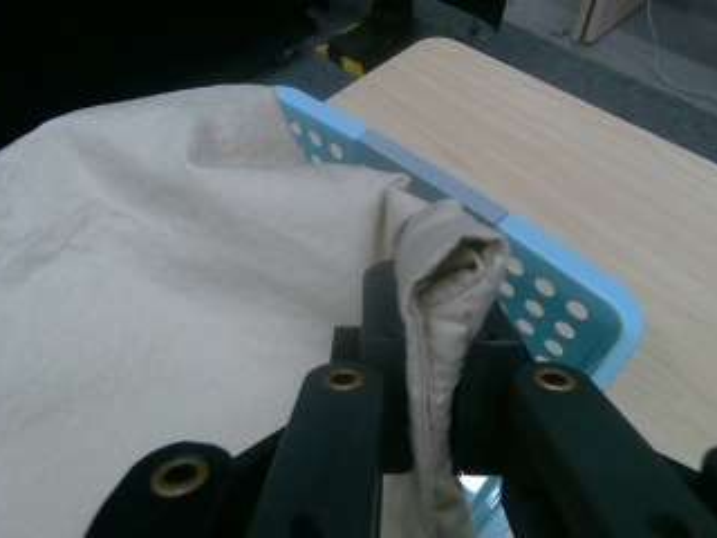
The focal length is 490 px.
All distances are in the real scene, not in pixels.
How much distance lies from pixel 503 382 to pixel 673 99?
5.297 feet

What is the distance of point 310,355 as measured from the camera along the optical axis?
19.7 centimetres

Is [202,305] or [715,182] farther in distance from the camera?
[715,182]

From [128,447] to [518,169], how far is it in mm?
272

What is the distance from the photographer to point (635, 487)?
0.159 ft

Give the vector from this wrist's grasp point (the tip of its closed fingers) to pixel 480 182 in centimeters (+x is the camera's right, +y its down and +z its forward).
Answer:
(6.8, -6.3, 20.6)

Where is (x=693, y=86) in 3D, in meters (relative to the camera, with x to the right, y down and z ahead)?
(0.970, -0.529, 1.369)

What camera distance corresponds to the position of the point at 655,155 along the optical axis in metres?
0.323

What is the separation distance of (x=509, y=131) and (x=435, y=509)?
314 mm

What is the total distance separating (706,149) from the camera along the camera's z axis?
123.2cm

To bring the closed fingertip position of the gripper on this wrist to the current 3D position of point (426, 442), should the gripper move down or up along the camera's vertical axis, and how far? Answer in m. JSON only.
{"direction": "down", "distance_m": 0.021}

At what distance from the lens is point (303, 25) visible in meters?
1.411

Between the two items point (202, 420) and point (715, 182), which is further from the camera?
point (715, 182)

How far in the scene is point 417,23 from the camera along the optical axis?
1.565 m

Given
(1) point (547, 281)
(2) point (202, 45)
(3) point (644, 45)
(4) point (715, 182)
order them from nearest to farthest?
(1) point (547, 281) < (4) point (715, 182) < (2) point (202, 45) < (3) point (644, 45)

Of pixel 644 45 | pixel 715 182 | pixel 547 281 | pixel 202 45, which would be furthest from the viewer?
pixel 644 45

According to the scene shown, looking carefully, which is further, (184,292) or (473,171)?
(473,171)

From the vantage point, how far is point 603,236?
28.8 cm

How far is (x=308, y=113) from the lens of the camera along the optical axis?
0.795ft

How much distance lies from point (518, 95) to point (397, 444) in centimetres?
35.0

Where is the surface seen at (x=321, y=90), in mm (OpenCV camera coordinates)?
(-108, -526, 1441)

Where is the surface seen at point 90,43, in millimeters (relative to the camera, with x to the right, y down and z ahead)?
(-522, -440, 961)

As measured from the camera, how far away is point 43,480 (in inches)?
7.18

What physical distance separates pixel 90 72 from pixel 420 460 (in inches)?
45.28

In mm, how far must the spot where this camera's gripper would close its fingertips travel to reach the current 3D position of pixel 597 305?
100

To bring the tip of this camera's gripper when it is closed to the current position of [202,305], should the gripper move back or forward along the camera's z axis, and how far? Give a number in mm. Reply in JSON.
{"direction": "forward", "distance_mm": 89}

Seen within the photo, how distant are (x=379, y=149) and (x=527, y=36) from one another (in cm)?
159.1
